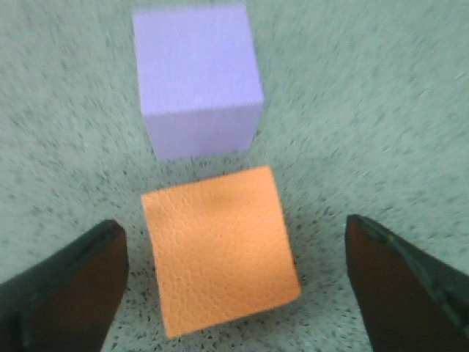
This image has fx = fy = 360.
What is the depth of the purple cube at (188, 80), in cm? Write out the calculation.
Real size ≈ 6.0 cm
Edges: (139, 85), (258, 75)
Apparent size = √((258 - 139)² + (85 - 75)²) = 119 px
Distance from the camera = focal length · real size / apparent size = 360 · 6.0 / 119 = 18.2 cm
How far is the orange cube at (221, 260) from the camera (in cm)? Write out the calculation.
Real size ≈ 5.8 cm
Edges: (203, 180), (235, 318)
Apparent size = √((235 - 203)² + (318 - 180)²) = 142 px
Distance from the camera = focal length · real size / apparent size = 360 · 5.8 / 142 = 14.7 cm
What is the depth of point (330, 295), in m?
0.206
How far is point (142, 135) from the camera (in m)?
0.233
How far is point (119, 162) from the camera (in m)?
0.225
